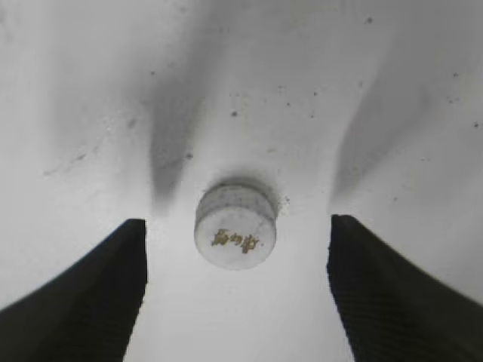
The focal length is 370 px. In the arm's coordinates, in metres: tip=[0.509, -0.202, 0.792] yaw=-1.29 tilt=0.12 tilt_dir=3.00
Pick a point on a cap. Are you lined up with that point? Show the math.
Cap: at (235, 227)
Spot straight below the gripper: (239, 241)
Error right in the image ≈ -0.001 m
Error up in the image ≈ 0.006 m
Image right, in the arm's axes = (cos(yaw), sin(yaw)) = (cos(-1.29), sin(-1.29)) = (0.277, -0.961)
Image up, in the arm's axes = (-sin(yaw), cos(yaw)) = (0.961, 0.277)
Move = error right × image right + error up × image up = -0.001 × (0.277, -0.961) + 0.006 × (0.961, 0.277) = (0.005, 0.003) m
New position = tip + move = (0.509, -0.202) + (0.005, 0.003) = (0.514, -0.199) m
Distance to move = √(0.005² + 0.003²) = 0.006 m
Lined up (within 0.02 m)? 0.006 < 0.02, so yes
